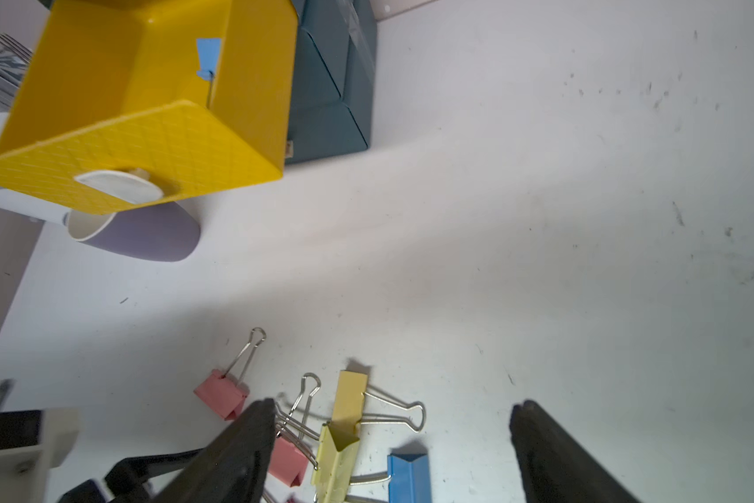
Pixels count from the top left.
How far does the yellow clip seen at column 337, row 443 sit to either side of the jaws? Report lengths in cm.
4.3 centimetres left
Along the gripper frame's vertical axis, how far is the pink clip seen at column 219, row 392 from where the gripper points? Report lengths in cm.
17.1 centimetres down
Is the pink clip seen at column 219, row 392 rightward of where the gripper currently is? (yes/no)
no
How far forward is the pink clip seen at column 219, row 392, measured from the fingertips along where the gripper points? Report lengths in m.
0.143 metres
